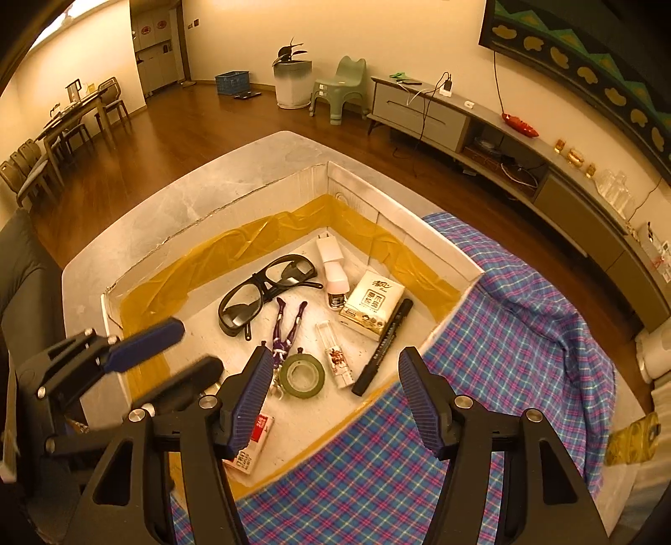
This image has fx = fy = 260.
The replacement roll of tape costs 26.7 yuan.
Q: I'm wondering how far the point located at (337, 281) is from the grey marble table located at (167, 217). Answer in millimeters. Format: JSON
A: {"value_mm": 374}
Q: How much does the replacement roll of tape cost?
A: The replacement roll of tape costs 26.7 yuan.
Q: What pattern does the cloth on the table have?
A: The cloth has a plaid pattern of crossing lines.
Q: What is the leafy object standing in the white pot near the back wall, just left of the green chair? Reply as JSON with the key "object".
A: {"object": "plant"}
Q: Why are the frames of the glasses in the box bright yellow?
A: The frames of the glasses are black, not bright yellow.
